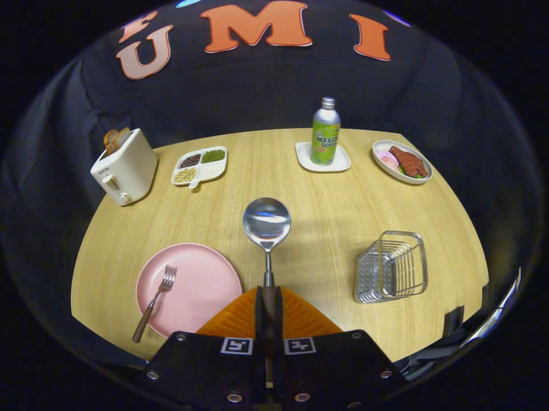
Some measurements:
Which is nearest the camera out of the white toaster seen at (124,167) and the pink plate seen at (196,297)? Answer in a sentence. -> For the white toaster seen at (124,167) versus the pink plate seen at (196,297), closer to the camera is the pink plate.
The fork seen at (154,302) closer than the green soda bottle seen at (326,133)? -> yes
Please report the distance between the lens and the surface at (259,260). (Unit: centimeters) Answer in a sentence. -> The z-distance from the camera to the surface at (259,260) is 31.3 centimeters.
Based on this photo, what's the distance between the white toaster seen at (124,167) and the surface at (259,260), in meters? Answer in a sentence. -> The Euclidean distance from the white toaster seen at (124,167) to the surface at (259,260) measures 0.406 meters.
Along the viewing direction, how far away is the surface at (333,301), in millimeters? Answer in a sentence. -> From where the picture was taken, the surface at (333,301) is about 249 millimeters away.
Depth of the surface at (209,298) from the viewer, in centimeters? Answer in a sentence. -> The distance between the lens and the surface at (209,298) is 25.9 centimeters.
